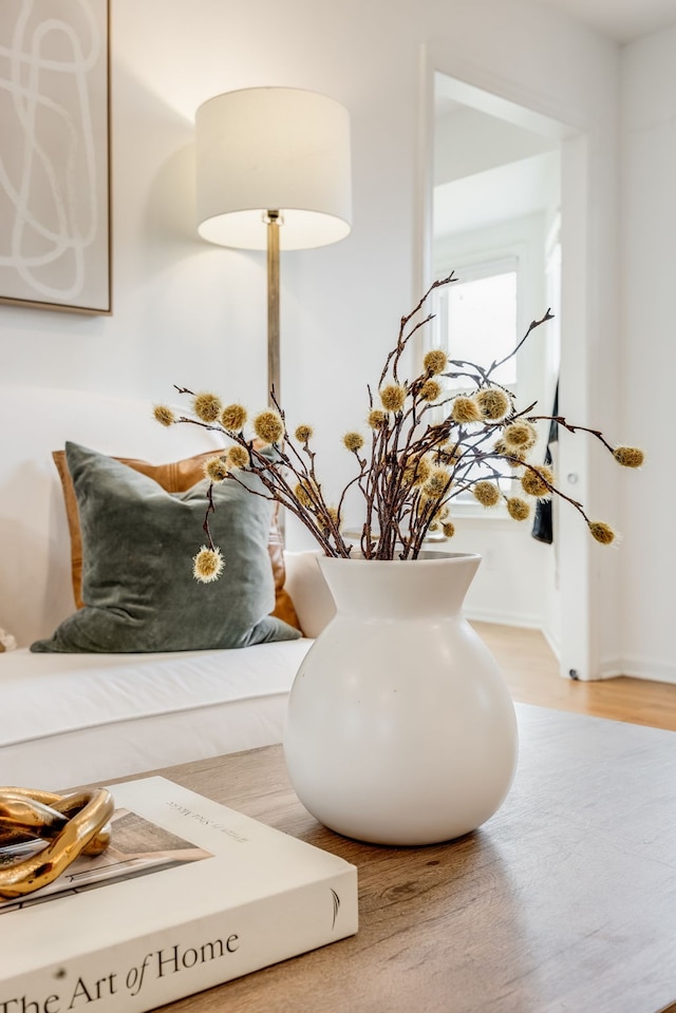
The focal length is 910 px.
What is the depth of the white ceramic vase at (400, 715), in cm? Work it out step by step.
Edge pixels: (422, 551), (422, 844)
Physical size ≈ 26.0 cm
Size in pixels = 844 − 551 = 293 px
Distance from the camera = focal length × physical size ÷ size in pixels = 910 × 26.0 ÷ 293 = 80.8 cm
